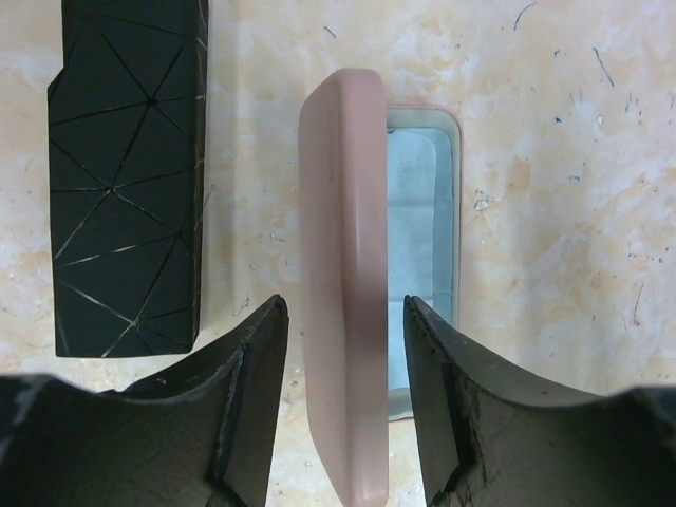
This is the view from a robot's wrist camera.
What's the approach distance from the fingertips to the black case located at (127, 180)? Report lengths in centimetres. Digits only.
4.5
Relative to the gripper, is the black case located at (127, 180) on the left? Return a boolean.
true
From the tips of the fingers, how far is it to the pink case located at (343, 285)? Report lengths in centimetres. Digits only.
1.8
